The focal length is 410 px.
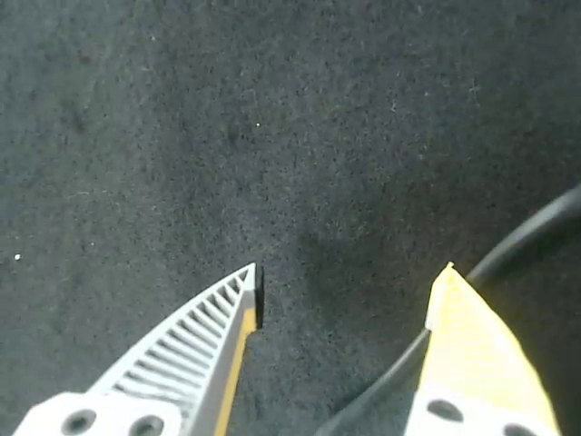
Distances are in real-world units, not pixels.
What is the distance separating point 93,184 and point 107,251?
0.033 meters

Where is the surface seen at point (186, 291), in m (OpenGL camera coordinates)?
(-0.046, -0.033, -0.183)

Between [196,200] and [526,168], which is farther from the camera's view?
[196,200]

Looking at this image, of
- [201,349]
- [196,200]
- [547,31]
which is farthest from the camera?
[196,200]

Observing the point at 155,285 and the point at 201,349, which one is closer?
the point at 201,349

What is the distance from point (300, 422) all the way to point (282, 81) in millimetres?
140

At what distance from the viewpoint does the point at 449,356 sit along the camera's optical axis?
3.85 inches

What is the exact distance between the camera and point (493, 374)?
3.57 inches

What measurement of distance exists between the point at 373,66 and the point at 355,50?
0.034ft

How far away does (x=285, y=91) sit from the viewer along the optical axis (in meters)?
0.172

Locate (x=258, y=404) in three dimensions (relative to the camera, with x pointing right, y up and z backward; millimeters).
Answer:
(-13, -78, -171)

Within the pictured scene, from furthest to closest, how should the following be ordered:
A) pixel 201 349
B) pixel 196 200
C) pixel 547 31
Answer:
pixel 196 200, pixel 547 31, pixel 201 349

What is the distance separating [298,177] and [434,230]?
57 mm

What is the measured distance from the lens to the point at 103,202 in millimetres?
199

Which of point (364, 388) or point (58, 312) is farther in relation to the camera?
point (58, 312)

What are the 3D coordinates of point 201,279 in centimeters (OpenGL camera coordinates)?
(-3.9, -2.8, -18.1)

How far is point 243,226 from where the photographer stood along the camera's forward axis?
176 millimetres

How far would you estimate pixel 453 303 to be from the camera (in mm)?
118

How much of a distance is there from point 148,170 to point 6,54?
0.113 m

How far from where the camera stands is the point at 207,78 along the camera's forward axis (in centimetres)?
18.4

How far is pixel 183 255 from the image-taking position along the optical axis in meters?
0.184

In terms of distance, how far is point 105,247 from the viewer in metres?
0.197

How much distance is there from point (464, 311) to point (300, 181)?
0.081 m
